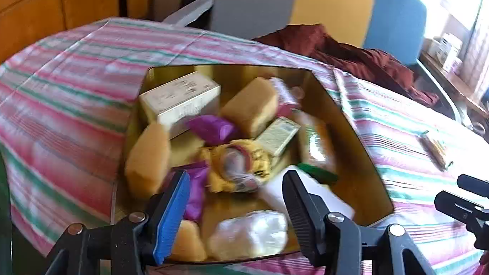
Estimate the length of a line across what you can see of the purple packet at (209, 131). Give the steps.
True size ~ 3.4 cm
Endpoints: (203, 139), (221, 118)
Size in the image = sqrt((221 - 203)**2 + (139 - 118)**2) = 28 px
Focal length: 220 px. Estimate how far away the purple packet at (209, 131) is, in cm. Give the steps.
Distance from the camera = focal length * true size / size in the image = 220 * 3.4 / 28 = 26.7 cm
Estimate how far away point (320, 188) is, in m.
0.219
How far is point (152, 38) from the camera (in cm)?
50.5
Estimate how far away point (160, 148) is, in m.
0.196
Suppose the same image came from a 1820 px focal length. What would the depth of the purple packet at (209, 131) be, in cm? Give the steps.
Distance from the camera = focal length * true size / size in the image = 1820 * 3.4 / 28 = 221.0 cm
